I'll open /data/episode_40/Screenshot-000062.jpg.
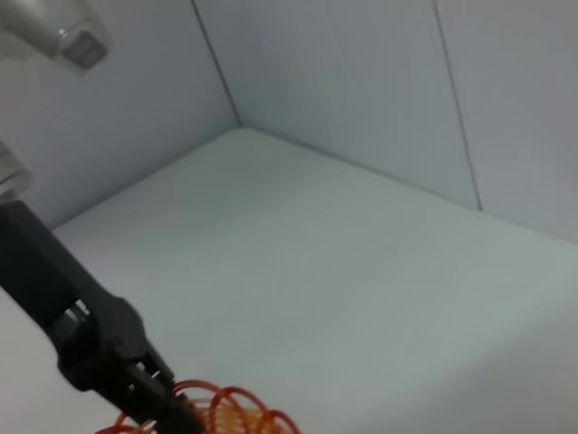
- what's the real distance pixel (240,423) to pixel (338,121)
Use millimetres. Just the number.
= 362
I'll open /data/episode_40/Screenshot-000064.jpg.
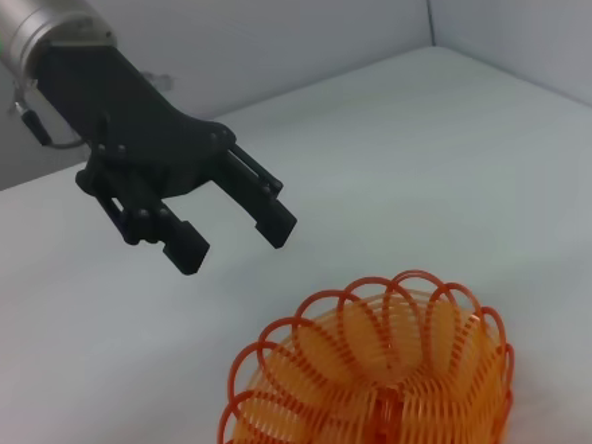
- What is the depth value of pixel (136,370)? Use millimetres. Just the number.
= 511
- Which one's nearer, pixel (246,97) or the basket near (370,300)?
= basket near (370,300)
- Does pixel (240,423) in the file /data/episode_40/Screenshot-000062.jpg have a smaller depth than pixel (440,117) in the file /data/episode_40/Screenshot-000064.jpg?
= yep
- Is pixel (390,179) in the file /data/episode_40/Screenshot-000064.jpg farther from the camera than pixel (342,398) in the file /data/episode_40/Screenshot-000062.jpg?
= yep
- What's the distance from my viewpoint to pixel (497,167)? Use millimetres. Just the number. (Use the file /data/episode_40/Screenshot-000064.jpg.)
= 626
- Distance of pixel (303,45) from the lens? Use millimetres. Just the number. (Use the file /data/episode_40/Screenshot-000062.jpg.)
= 706
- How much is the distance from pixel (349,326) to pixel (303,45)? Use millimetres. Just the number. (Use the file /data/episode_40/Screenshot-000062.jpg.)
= 273
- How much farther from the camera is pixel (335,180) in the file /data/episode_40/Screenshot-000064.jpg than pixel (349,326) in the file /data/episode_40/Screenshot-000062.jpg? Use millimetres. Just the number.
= 129
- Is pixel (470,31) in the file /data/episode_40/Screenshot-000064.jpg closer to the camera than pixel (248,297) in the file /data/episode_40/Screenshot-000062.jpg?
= nope
